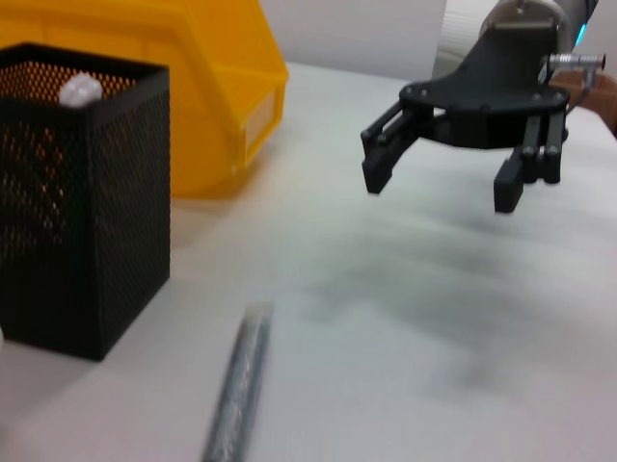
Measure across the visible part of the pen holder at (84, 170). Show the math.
Actual size ≈ 13.5 cm
Edges: (85, 54), (85, 357)
Apparent size = 357 − 54 = 303 px
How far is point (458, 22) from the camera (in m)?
2.579
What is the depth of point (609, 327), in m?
0.315
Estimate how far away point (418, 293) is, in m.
0.326
